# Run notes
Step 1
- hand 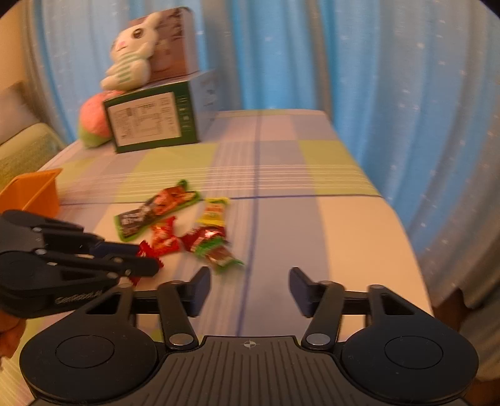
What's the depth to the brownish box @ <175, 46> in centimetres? 41.6 centimeters.
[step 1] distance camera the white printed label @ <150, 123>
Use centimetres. Roughly 40.9 centimeters from the viewpoint.
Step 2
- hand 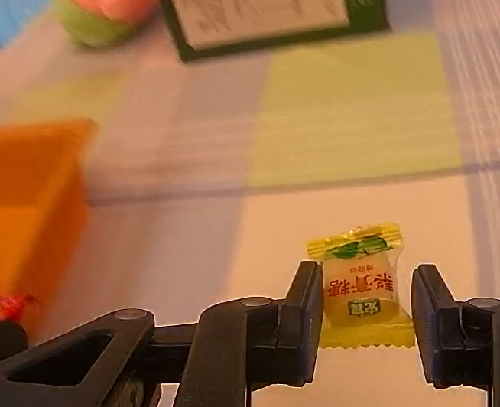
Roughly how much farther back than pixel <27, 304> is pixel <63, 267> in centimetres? Roughly 6.1 centimeters farther from the camera.
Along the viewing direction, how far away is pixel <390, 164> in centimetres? I'd estimate 37.4 centimeters.
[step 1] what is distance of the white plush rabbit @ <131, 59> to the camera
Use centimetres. Looks like 35.0 centimeters.
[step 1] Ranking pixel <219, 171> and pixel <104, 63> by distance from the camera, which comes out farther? It would be pixel <104, 63>.
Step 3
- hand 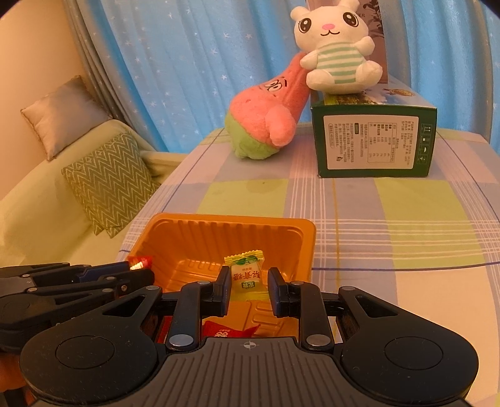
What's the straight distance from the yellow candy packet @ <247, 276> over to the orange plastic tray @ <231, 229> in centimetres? About 12.7 centimeters.
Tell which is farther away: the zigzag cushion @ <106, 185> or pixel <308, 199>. The zigzag cushion @ <106, 185> is further away.
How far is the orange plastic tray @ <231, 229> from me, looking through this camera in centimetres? About 26.5 centimeters from the camera.
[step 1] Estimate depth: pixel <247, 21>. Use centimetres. Pixel <247, 21> sits about 48.7 centimeters away.
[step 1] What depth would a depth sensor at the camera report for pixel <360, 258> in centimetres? 21.0 centimeters or so.
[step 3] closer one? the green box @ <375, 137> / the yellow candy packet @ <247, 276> Looks like the yellow candy packet.
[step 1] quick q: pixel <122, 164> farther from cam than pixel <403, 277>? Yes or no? Yes
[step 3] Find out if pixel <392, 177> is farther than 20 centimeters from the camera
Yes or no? Yes
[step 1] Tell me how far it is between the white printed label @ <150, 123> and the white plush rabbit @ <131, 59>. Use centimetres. It comes to 15.2 centimeters.
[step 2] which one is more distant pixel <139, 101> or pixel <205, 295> Pixel <139, 101> is the more distant one.
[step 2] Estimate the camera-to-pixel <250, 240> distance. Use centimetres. 36.8 centimeters from the camera.
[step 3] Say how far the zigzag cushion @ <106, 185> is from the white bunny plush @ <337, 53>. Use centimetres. 103.2 centimeters
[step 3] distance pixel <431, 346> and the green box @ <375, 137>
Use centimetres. The distance is about 33.3 centimeters.
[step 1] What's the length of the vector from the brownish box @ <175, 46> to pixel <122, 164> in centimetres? ~29.9 centimeters
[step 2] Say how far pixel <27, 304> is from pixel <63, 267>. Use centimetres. Best guess: 6.3 centimeters.
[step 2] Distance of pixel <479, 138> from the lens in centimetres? 36.4 centimeters, roughly.
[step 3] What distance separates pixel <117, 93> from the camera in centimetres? The camera is 102.3 centimeters from pixel <117, 93>.
